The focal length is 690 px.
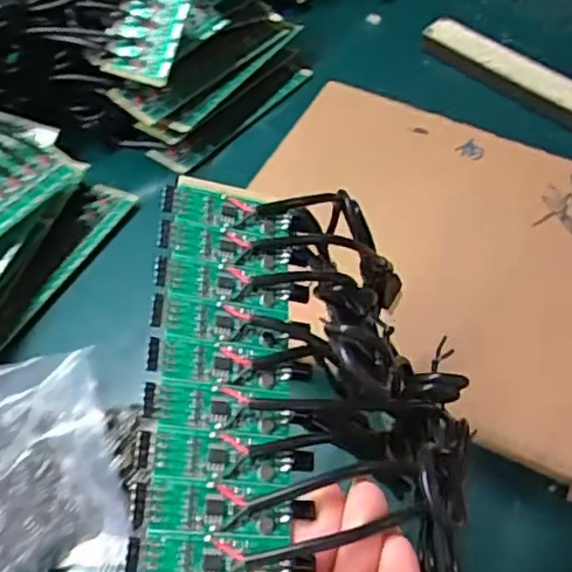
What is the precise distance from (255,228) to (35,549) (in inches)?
8.12

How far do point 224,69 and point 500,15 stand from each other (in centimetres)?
27.1

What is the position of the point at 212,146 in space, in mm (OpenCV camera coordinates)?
(-54, -103, 509)

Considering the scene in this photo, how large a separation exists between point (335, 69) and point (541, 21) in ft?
0.66

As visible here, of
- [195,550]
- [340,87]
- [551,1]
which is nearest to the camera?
[195,550]

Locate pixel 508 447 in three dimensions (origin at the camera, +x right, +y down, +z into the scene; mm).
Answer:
(113, 82, 346)

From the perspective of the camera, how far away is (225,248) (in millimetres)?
218

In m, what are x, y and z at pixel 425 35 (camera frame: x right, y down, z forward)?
(0.115, -0.207, 0.568)

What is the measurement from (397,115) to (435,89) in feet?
0.32

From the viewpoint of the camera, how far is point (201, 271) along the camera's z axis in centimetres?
21.2

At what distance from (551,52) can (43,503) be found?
518 millimetres

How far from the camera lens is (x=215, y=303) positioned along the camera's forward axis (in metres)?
0.21

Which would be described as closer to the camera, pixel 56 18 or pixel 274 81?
pixel 56 18

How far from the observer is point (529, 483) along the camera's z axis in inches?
14.10

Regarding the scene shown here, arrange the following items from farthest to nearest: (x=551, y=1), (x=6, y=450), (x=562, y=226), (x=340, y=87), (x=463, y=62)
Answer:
(x=551, y=1)
(x=463, y=62)
(x=340, y=87)
(x=562, y=226)
(x=6, y=450)

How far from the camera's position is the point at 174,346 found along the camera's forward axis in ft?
0.65

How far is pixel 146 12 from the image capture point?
459mm

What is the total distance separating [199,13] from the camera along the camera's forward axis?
19.21 inches

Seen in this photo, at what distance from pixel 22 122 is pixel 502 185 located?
322 millimetres

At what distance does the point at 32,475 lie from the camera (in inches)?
13.41

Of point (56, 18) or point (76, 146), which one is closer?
point (56, 18)

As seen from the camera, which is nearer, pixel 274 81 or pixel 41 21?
pixel 41 21

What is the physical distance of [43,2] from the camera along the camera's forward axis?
44.8cm
